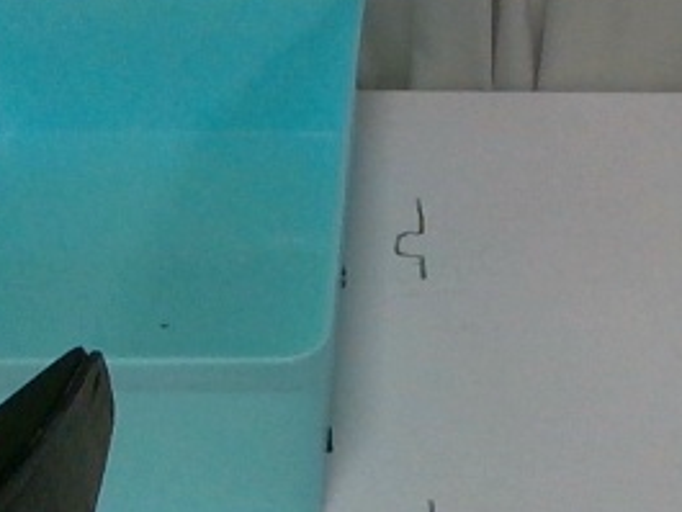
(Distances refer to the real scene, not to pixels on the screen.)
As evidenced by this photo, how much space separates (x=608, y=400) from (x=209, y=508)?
0.581 feet

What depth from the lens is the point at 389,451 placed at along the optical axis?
43.4cm

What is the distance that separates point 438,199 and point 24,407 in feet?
1.636

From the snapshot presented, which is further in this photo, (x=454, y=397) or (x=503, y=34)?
(x=503, y=34)

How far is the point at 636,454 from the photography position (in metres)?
0.429

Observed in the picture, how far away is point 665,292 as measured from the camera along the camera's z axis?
1.662ft

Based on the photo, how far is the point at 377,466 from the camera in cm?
42.9

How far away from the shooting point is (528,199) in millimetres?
579

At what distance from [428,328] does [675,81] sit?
10.10 inches

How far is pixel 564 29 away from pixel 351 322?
0.242 metres

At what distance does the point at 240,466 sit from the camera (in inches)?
14.60

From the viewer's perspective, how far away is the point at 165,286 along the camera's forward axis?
1.677ft

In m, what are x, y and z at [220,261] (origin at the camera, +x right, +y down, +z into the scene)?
(-0.059, 0.002, 0.521)

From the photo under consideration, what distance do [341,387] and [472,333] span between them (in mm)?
68

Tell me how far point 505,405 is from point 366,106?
0.281m

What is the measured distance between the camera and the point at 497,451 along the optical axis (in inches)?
17.02

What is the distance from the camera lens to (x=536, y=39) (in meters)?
0.625

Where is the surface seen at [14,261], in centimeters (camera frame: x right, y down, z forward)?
(-16.3, 0.2, 53.1)

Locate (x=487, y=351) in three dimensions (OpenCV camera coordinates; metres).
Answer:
(0.068, 0.043, 0.476)
